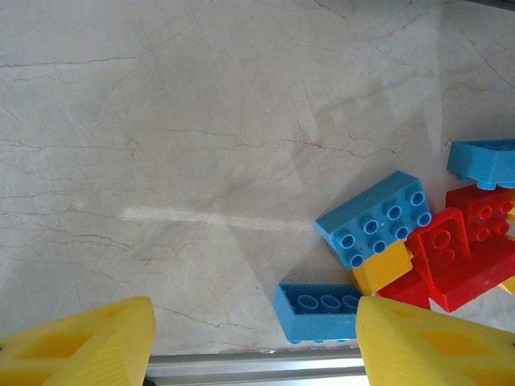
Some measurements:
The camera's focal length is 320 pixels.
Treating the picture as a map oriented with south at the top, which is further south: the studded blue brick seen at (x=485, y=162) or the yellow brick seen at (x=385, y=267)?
The studded blue brick
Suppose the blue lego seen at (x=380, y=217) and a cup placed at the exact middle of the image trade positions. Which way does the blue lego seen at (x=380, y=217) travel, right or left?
Left
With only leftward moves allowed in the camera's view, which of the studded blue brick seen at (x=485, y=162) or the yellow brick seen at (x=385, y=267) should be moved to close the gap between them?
The studded blue brick
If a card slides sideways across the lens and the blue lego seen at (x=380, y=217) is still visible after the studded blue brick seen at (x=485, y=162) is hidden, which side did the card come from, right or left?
Right
